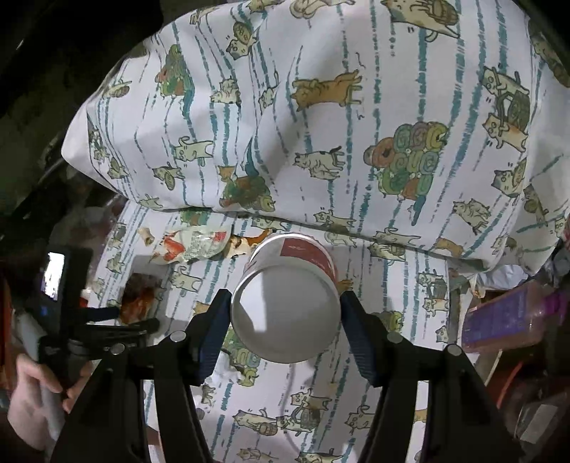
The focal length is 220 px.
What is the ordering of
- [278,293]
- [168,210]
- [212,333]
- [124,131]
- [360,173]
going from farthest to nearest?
1. [168,210]
2. [124,131]
3. [360,173]
4. [278,293]
5. [212,333]

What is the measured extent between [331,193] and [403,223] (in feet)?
0.262

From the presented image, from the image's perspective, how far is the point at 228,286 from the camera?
26.5 centimetres

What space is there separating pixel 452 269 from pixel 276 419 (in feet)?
1.006

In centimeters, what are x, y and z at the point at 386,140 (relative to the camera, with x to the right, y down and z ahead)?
(7.1, -6.7, 12.9)

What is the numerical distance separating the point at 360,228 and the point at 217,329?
180 mm

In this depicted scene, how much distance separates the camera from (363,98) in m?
0.107

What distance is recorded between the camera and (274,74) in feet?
0.417

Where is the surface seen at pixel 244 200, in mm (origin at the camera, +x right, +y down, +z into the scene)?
(-44, -42, 240)

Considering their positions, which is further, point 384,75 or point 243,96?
point 243,96

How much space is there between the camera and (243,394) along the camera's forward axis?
0.199 meters

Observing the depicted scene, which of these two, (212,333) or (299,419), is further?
(299,419)

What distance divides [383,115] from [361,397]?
0.869 feet

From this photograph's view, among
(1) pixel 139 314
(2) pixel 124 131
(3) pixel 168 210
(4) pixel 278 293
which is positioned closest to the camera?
(4) pixel 278 293

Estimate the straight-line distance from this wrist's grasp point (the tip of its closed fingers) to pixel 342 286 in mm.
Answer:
140

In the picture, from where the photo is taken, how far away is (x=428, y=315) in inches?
8.50

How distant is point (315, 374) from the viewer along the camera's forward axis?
0.672 ft

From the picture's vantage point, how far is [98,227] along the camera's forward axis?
0.397 meters

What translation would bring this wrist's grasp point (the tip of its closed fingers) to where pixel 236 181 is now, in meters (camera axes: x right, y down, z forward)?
(-0.043, -0.087, 0.060)

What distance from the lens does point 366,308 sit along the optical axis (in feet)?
0.765

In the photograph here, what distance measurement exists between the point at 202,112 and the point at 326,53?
159mm

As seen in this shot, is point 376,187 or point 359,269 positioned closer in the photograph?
point 376,187

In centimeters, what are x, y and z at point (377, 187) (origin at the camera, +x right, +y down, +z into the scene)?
(7.8, -4.2, 16.7)

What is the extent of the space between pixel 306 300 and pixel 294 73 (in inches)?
4.91

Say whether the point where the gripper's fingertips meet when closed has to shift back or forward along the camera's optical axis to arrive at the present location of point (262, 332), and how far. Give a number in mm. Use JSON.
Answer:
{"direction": "back", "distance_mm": 21}

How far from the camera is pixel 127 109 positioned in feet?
0.634

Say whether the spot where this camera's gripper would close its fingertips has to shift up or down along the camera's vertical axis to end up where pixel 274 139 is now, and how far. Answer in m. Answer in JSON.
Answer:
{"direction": "up", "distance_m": 0.104}
